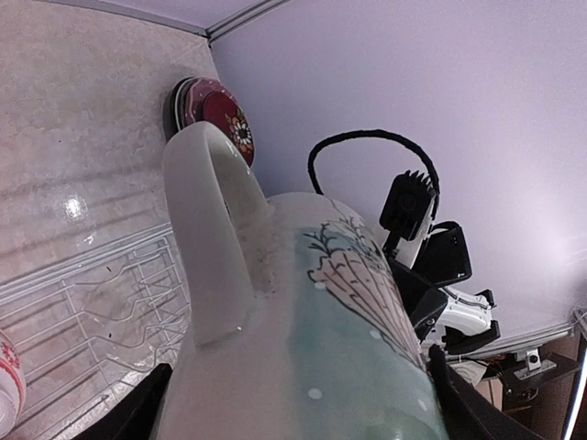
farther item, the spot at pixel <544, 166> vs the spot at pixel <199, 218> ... the spot at pixel <544, 166>
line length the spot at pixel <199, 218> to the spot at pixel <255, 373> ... 47 mm
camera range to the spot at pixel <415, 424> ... 61 mm
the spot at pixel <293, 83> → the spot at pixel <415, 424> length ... 762 mm
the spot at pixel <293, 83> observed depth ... 726 mm
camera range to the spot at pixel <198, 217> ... 92 mm
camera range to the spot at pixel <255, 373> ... 67 mm
